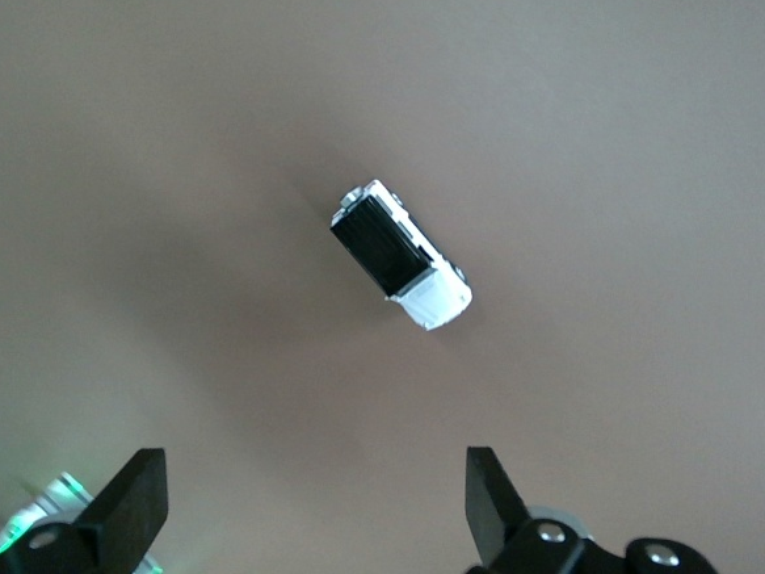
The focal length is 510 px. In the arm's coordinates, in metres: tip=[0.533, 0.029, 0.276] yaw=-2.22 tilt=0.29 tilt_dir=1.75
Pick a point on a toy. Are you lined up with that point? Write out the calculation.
Toy: at (402, 255)
Going straight down, the gripper lands at: (394, 258)
Gap right in the picture ≈ 0.005 m
Gap up in the picture ≈ 0.003 m
Picture right, in the arm's axes = (cos(yaw), sin(yaw)) = (cos(-2.22), sin(-2.22)) = (-0.605, -0.797)
Picture up, in the arm's axes = (-sin(yaw), cos(yaw)) = (0.797, -0.605)
Move = gap right * picture right + gap up * picture up = 0.005 * (-0.605, -0.797) + 0.003 * (0.797, -0.605) = (-0.001, -0.006) m
New position = tip + move = (0.533, 0.029) + (-0.001, -0.006) = (0.532, 0.023) m
Distance to move = sqrt((-0.001)^2 + (-0.006)^2) = 0.006 m
Lined up (within 0.02 m)? 0.006 < 0.02, so yes
